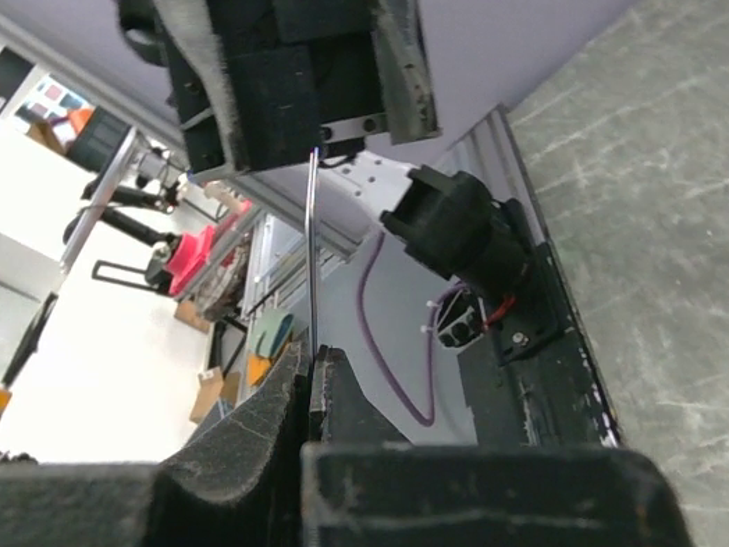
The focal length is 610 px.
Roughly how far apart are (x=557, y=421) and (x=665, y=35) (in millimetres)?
416

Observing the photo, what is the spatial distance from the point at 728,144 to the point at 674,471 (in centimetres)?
27.0

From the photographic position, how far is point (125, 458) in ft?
8.96

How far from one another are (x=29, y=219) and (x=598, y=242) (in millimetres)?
3198

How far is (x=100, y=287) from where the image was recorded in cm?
310.6

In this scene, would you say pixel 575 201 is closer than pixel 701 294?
No

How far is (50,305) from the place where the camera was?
2.93m

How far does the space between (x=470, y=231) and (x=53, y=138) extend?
399.4 centimetres

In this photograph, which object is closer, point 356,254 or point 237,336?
point 356,254

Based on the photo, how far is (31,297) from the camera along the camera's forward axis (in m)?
3.20

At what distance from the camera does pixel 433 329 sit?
667 mm

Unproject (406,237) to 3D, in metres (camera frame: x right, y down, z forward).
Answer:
(0.036, -0.031, 0.528)

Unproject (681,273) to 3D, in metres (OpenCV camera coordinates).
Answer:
(0.243, 0.000, 0.470)

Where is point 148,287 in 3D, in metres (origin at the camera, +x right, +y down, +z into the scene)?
(-1.158, 0.074, 3.181)

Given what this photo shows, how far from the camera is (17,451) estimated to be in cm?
247.5

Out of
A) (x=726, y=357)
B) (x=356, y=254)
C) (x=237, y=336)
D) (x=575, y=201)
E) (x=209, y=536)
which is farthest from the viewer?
(x=237, y=336)

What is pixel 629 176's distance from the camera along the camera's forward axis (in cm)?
56.5

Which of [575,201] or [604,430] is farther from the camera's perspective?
[575,201]

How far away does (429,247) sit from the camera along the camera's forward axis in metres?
0.52

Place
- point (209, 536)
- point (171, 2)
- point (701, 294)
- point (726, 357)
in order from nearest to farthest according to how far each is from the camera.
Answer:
point (209, 536) < point (171, 2) < point (726, 357) < point (701, 294)

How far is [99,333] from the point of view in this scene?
2.98 meters

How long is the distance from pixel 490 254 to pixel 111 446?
8.655ft

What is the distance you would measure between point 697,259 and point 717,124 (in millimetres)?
132
